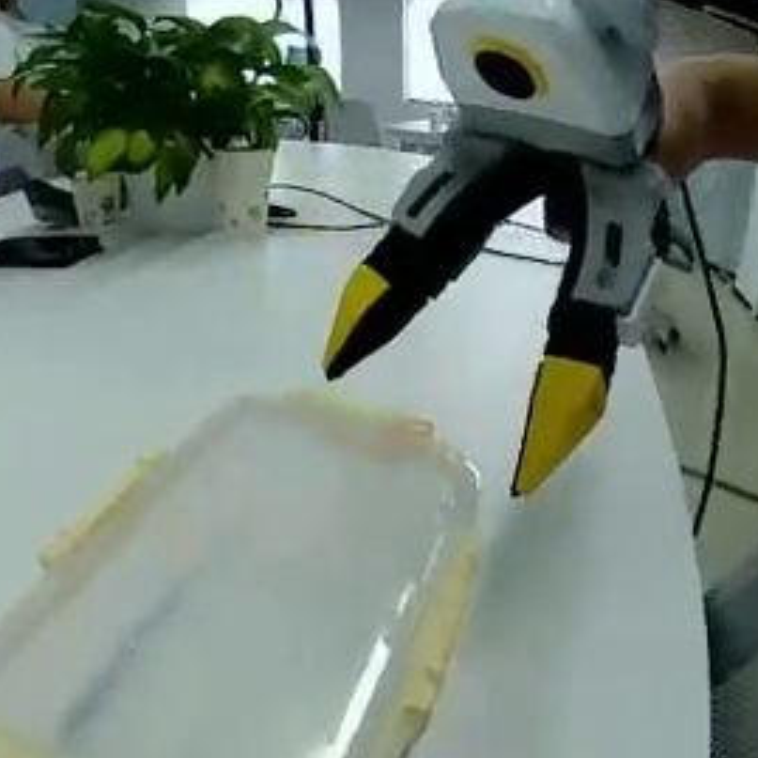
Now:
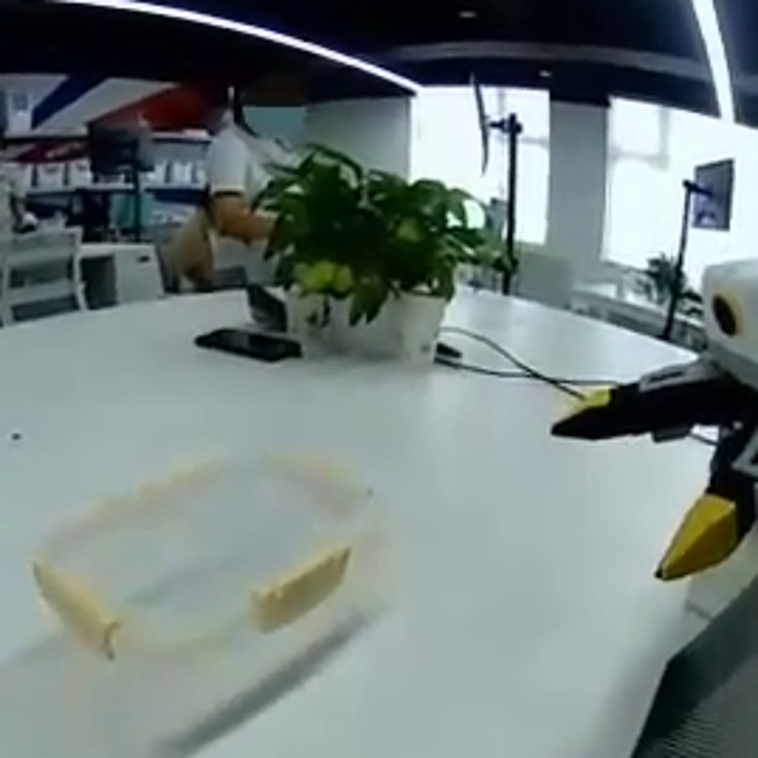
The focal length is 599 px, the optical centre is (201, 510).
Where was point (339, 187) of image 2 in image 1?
[118, 42]
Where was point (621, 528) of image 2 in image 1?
hidden
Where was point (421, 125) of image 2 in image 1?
out of view
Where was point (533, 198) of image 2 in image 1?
[328, 48]
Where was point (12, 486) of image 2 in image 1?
out of view
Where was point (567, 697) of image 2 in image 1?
[624, 731]
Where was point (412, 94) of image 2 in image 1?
out of view
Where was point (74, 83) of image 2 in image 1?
out of view
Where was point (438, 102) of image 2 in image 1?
out of view
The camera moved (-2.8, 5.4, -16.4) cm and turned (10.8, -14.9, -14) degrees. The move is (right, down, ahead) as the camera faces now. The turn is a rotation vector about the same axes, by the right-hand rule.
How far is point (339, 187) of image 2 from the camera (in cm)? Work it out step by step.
In image 1: (118, 42)
Lens distortion: too large to triangulate
Estimated depth ≈ 77.7 cm
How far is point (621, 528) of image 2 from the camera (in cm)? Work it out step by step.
In image 1: hidden, so can't triangulate
Estimated depth ≈ 43.4 cm
